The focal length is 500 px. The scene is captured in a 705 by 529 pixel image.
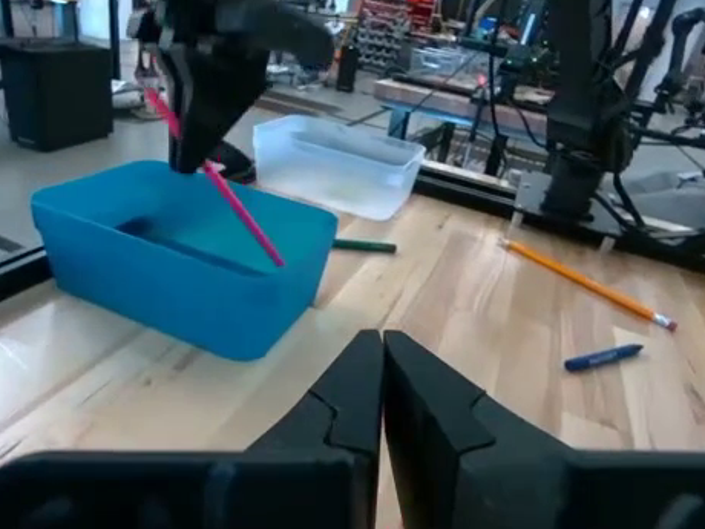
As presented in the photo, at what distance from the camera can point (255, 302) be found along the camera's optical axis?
29.7 centimetres

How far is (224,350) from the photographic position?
0.315 meters

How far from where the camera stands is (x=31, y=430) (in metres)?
0.246

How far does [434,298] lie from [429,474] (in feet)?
1.194

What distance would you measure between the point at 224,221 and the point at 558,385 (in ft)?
0.964

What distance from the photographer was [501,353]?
372 millimetres

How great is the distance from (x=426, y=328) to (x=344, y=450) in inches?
13.15

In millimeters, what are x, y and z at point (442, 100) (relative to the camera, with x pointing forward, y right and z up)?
(1611, 289, 529)

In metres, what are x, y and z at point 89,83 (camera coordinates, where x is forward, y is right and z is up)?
(3.026, -1.623, 1.117)

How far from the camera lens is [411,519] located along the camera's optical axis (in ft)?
0.258

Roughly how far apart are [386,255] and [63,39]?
11.365 feet

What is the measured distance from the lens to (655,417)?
1.102ft

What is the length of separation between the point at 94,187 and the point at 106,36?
4132 millimetres

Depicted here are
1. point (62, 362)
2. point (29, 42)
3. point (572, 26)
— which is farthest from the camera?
point (29, 42)

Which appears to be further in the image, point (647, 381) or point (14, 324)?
point (647, 381)

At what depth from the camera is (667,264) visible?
0.589 m

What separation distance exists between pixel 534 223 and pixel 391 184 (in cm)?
20.0

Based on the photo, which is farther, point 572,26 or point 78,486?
point 572,26

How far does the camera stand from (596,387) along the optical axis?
0.355m

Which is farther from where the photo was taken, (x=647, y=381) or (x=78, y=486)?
(x=647, y=381)

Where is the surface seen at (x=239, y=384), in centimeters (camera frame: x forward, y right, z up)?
(29.9, -6.8, -7.3)

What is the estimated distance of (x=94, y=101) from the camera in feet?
10.192

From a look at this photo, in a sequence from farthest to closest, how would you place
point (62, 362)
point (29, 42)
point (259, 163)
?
point (29, 42)
point (259, 163)
point (62, 362)
